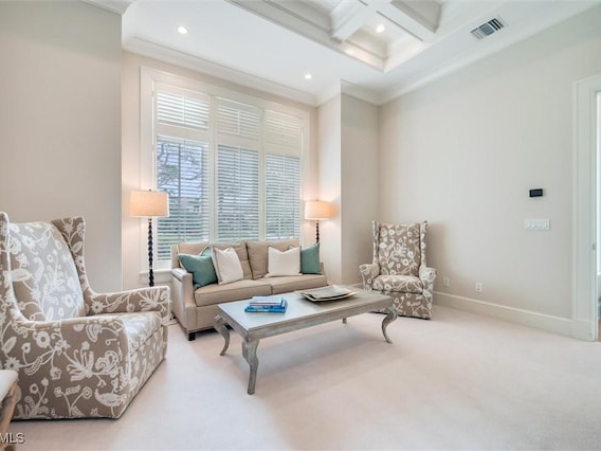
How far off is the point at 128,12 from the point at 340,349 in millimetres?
3825

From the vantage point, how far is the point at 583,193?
8.84 feet

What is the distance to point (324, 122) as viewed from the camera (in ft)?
14.9

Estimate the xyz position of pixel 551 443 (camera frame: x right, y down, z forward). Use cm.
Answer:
(128, 111, 142)

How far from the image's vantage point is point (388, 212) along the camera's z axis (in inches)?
178

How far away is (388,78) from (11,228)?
4.58 metres

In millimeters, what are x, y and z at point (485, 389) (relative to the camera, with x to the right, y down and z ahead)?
(1244, 1105, 1857)

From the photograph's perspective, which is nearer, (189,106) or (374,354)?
(374,354)

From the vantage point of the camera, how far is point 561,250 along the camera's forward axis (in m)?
2.85

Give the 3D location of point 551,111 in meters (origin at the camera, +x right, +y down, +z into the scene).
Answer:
(2.63, -1.20, 2.90)

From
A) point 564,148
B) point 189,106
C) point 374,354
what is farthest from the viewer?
point 189,106

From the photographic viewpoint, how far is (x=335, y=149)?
14.1ft

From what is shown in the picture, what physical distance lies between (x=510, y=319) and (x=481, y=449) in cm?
236

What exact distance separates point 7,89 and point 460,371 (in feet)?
13.8

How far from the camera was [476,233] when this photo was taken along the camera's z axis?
3.50 metres

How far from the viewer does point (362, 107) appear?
4440 mm

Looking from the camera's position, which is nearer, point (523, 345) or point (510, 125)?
point (523, 345)

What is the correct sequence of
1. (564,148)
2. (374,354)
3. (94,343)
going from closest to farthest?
(94,343)
(374,354)
(564,148)

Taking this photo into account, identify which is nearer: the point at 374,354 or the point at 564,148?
the point at 374,354

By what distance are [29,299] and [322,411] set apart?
73.0 inches

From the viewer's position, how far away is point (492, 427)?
151 cm

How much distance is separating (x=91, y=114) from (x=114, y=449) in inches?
102

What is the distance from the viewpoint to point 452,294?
371 centimetres
